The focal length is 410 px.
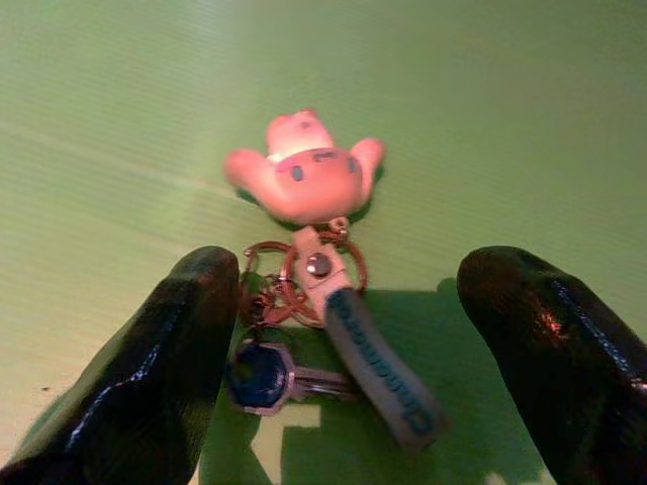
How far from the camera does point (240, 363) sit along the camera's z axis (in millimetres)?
109

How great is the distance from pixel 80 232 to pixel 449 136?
0.441 ft

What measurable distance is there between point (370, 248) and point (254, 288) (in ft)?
0.129

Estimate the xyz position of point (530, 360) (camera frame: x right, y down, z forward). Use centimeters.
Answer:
(3.8, 2.2, 7.5)

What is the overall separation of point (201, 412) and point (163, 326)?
2.0cm

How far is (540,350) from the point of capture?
0.238ft

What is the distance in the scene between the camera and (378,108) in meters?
0.162

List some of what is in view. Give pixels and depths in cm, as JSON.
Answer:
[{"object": "pink animal-shaped charm", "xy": [302, 177], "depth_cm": 11.6}, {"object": "keys", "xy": [318, 303], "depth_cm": 11.4}]

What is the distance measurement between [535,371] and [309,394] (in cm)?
5.8

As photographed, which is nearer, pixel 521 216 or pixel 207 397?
pixel 207 397

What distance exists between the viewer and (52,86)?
143mm

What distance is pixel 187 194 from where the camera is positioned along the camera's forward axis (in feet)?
0.439

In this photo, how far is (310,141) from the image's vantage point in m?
0.125

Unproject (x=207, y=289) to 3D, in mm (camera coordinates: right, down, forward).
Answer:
(-22, 10, 78)

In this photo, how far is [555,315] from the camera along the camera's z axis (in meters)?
0.069

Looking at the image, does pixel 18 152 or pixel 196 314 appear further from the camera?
pixel 18 152

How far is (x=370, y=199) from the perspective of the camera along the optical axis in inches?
5.58

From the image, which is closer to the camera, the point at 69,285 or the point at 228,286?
the point at 228,286
